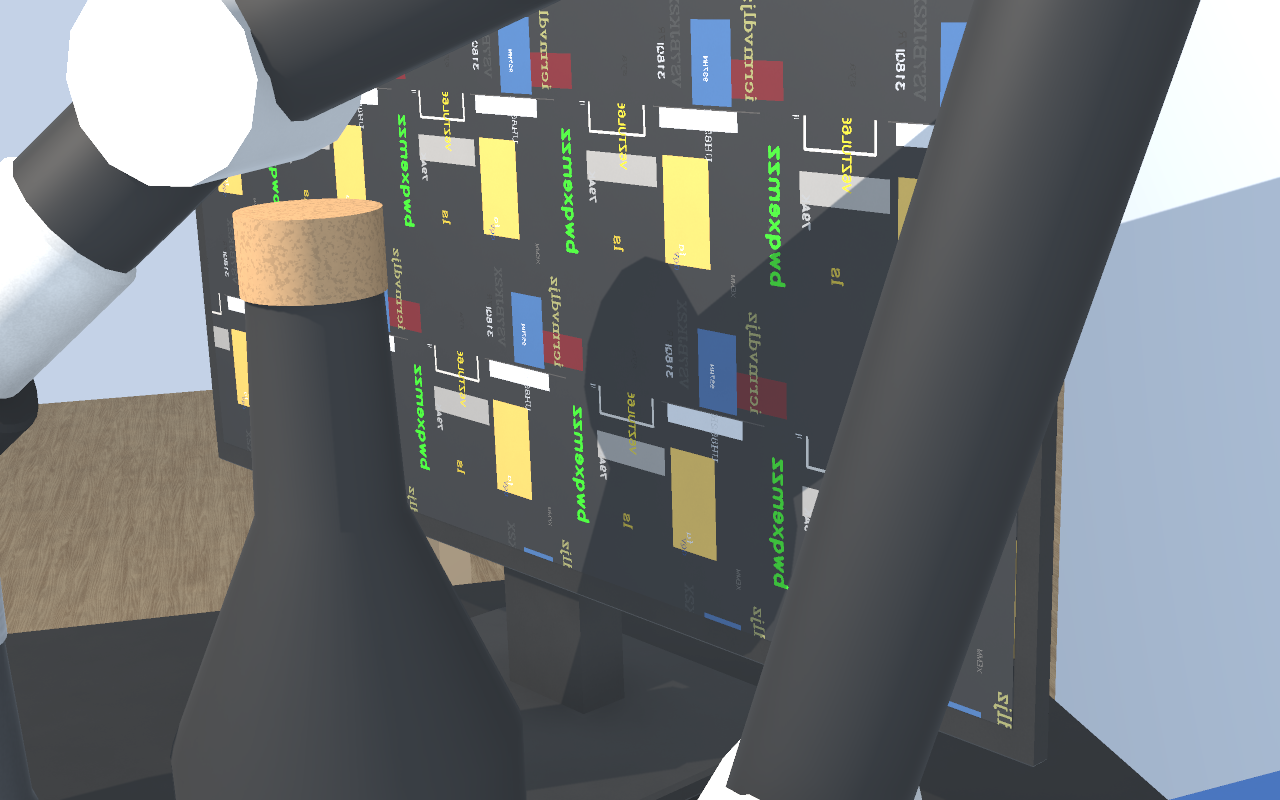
**camera to the surface at <496, 485> distance pls
(Unit: centimeters)**
I'd estimate 81.1 cm.

**Report the depth value at the surface at <781, 362>. (Unit: centimeters)**
Close to 65.8 cm.

**Please determine how far apart the surface at <986, 763> and the surface at <781, 362> are. (Unit: centimeters)**
~22.9 cm

**how far is it the surface at <81, 419> to the surface at <548, 269>
(Unit: centimeters)**
Best guess: 387.3 cm.

